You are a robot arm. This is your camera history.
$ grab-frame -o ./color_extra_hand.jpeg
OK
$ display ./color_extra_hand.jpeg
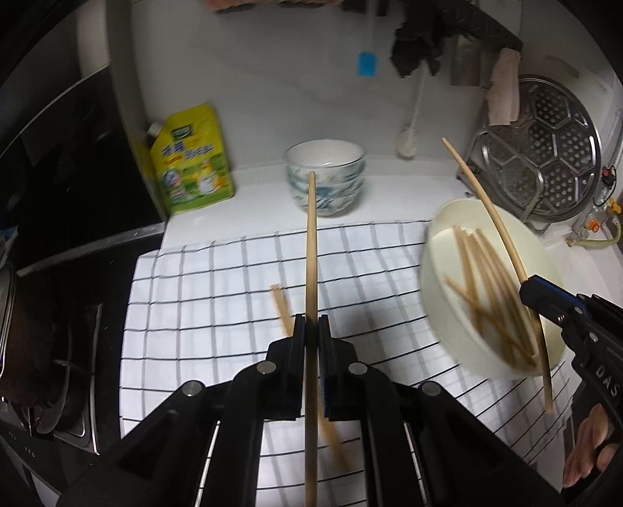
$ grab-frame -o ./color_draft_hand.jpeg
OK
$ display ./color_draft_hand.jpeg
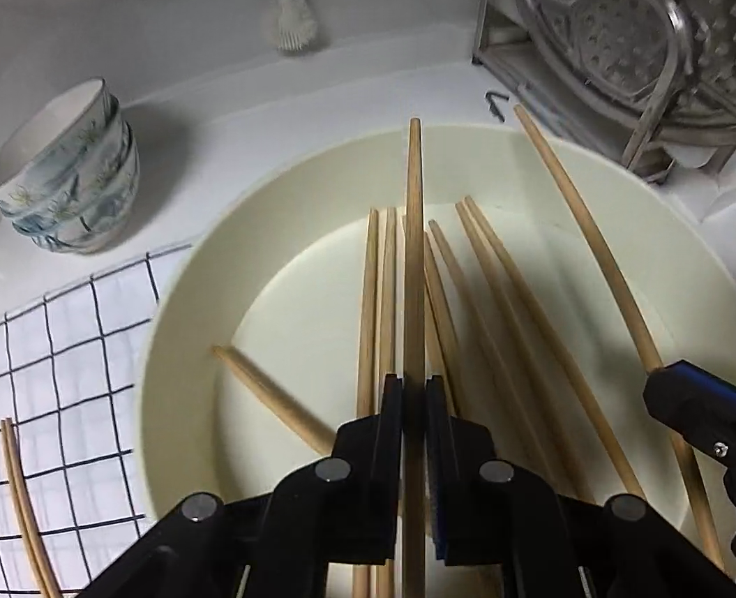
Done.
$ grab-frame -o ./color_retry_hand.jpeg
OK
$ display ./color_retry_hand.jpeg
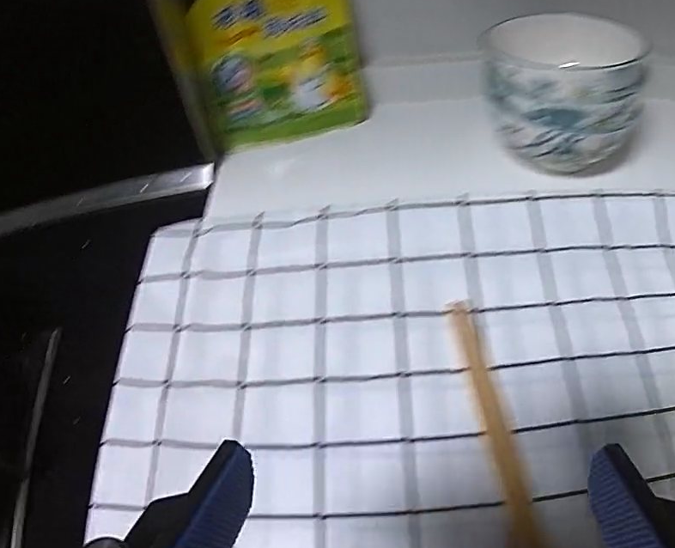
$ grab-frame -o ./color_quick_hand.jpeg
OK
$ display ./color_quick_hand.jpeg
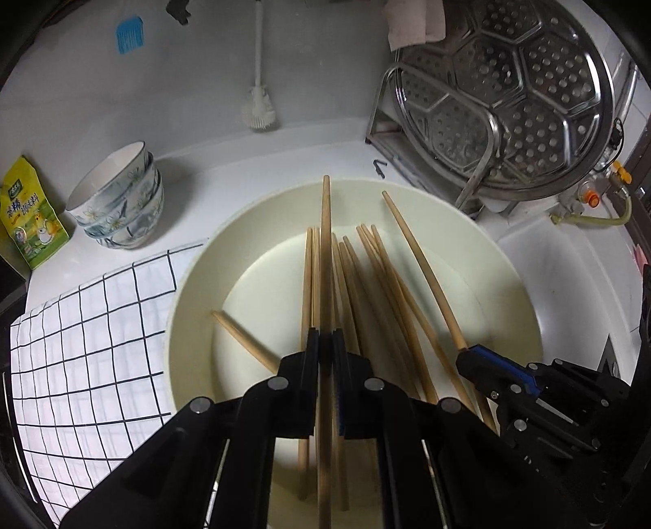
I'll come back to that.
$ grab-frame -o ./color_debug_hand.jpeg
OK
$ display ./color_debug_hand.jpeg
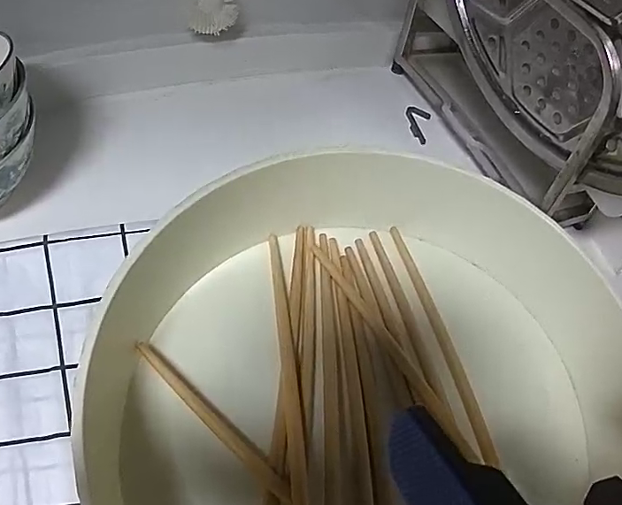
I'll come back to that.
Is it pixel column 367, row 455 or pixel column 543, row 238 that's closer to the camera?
pixel column 367, row 455
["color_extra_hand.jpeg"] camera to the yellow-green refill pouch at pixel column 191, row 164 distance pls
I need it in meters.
around 0.34 m
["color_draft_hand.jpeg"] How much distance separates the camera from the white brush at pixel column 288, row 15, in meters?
around 0.29 m
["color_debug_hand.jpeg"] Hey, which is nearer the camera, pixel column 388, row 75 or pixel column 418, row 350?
pixel column 418, row 350
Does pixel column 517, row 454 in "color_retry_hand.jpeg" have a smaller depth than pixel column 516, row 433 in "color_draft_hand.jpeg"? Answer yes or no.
no
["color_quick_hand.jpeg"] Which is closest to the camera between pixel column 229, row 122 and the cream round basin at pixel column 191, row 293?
the cream round basin at pixel column 191, row 293
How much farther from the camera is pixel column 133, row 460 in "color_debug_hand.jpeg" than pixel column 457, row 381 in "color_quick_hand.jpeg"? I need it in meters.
0.05 m
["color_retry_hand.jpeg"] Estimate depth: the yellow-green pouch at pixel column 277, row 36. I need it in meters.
around 0.40 m
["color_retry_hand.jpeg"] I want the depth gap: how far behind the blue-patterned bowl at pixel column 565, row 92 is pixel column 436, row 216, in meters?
around 0.05 m
